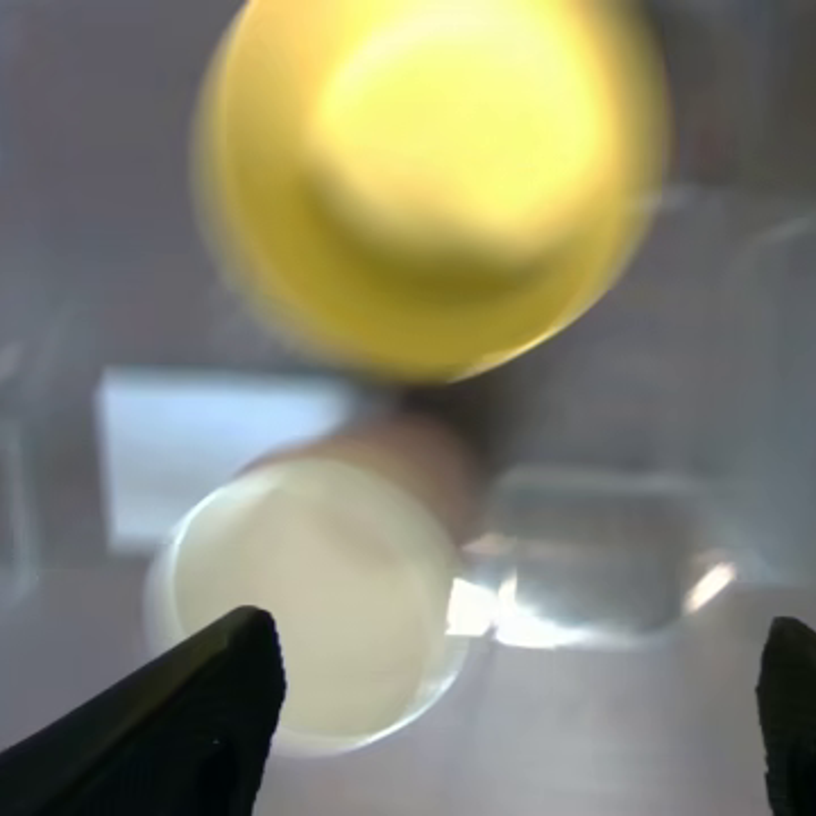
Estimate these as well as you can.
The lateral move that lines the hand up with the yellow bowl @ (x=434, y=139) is 2.6 cm left.
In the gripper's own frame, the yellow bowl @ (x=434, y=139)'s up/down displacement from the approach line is 5.0 cm up.
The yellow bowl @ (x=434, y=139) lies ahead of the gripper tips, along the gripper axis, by 18.4 cm.
